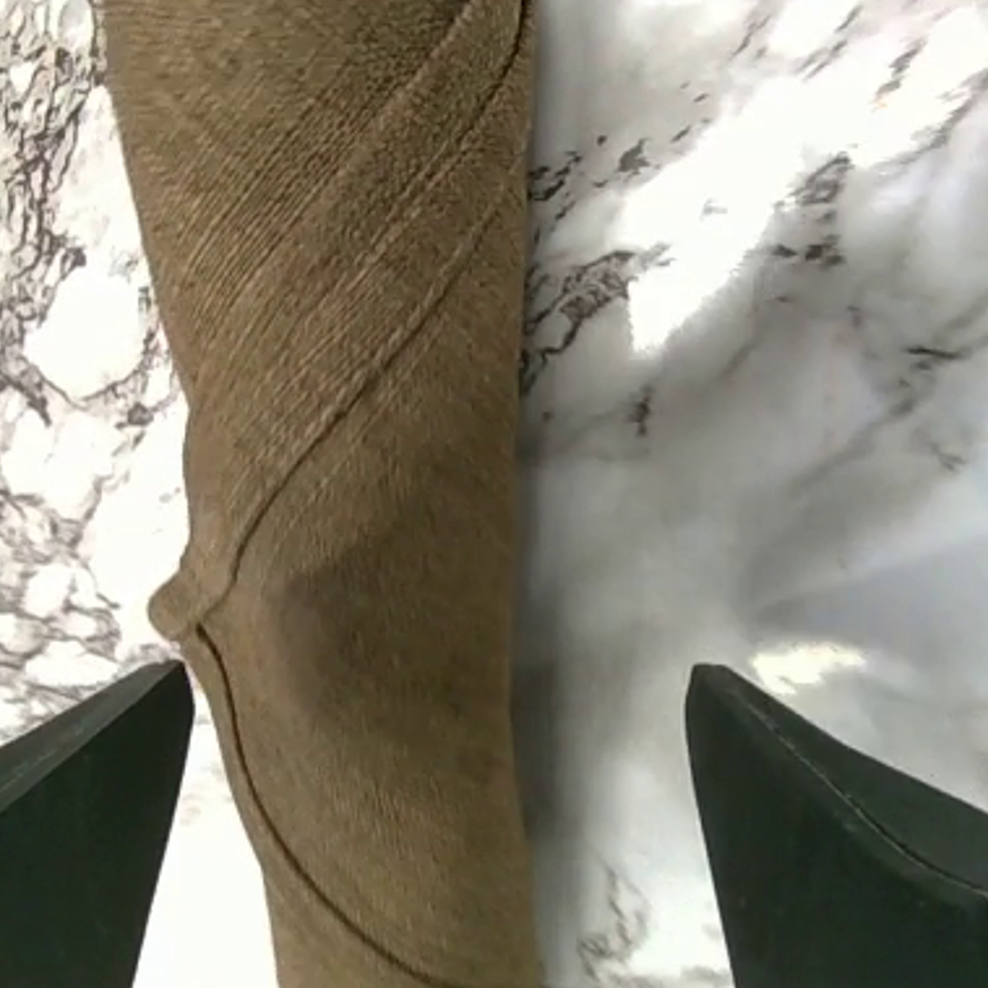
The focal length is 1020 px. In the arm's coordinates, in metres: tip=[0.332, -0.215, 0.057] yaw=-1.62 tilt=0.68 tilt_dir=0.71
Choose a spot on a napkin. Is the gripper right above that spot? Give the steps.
Napkin: pixel (342, 444)
Going straight down, the gripper lands at: (461, 666)
Error right in the picture ≈ -0.011 m
Error up in the picture ≈ 0.037 m
Picture right, in the arm's axes = (cos(yaw), sin(yaw)) = (cos(-1.62), sin(-1.62)) = (-0.049, -0.999)
Picture up, in the arm's axes = (-sin(yaw), cos(yaw)) = (0.999, -0.049)
Move = error right × picture right + error up × picture up = -0.011 × (-0.049, -0.999) + 0.037 × (0.999, -0.049) = (0.038, 0.009) m
New position = tip + move = (0.332, -0.215) + (0.038, 0.009) = (0.370, -0.206) m
Length of the move = √(0.038² + 0.009²) = 0.039 m
Lined up (within 0.02 m)? 0.039 ≥ 0.02, so no
